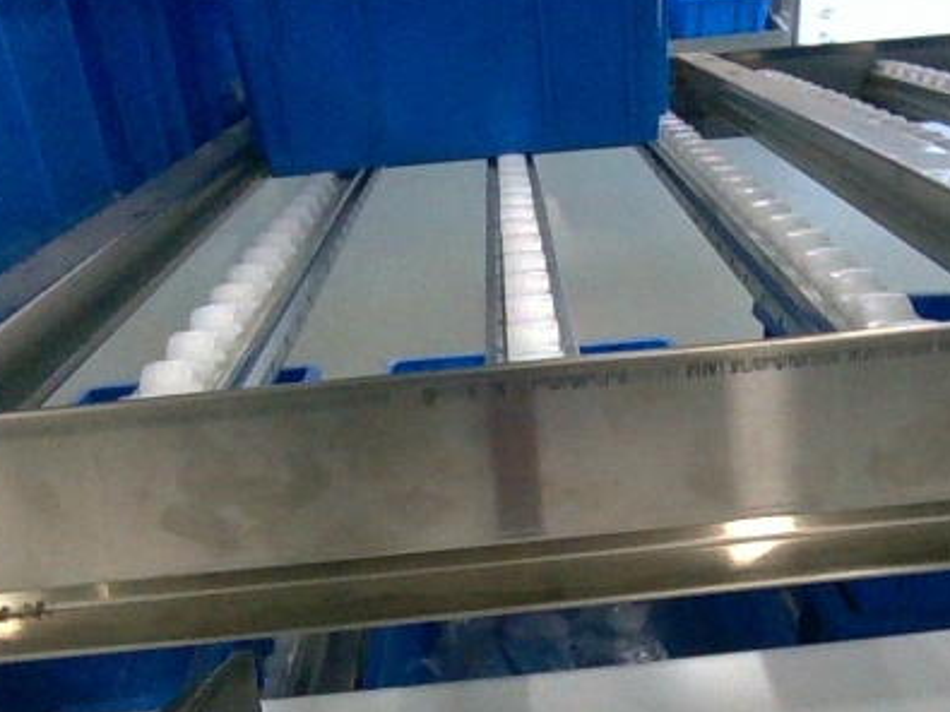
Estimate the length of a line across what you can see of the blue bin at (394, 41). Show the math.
True size ≈ 32.0 cm
Opposite edges: (238, 54), (662, 19)
Size in the image = √((662 − 238)² + (54 − 19)²) = 425 px
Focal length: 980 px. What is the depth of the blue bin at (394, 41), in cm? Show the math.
Depth = focal length × true size / size in the image = 980 × 32.0 / 425 = 73.8 cm
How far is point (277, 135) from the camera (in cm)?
75.5
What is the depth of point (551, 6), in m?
0.72
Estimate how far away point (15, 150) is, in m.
0.55
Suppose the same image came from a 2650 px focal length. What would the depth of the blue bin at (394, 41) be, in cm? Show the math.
Depth = focal length × true size / size in the image = 2650 × 32.0 / 425 = 199.5 cm
